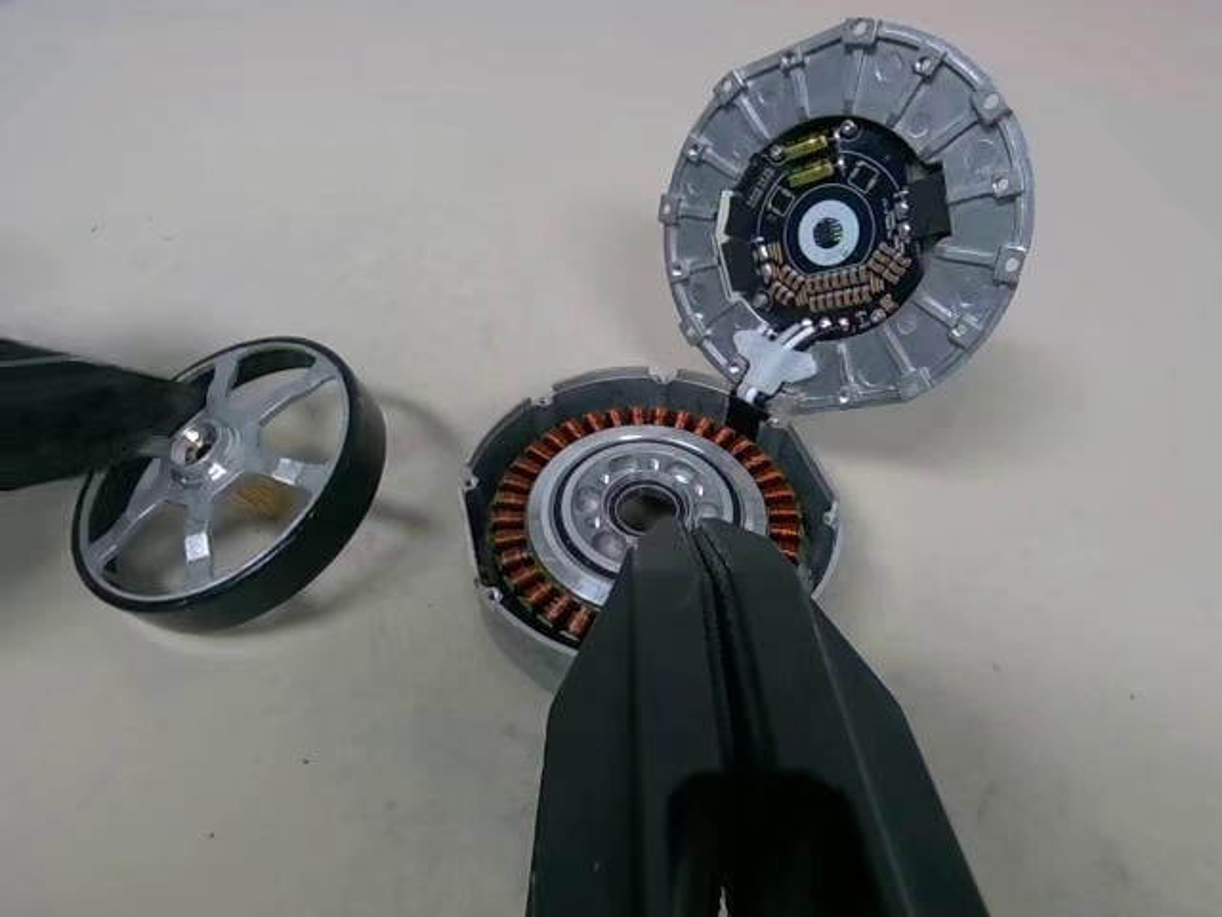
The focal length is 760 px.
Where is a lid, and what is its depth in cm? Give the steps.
Pixel: (846, 211)
Edges: (664, 240), (1029, 188)
Size in pixels = √((1029 - 664)² + (240 - 188)²) = 369 px
Actual size ≈ 8.8 cm
Distance from the camera = focal length · actual size / size in pixels = 760 · 8.8 / 369 = 18.1 cm
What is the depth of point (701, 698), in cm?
6.2
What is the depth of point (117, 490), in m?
0.194
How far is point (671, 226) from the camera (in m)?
0.205
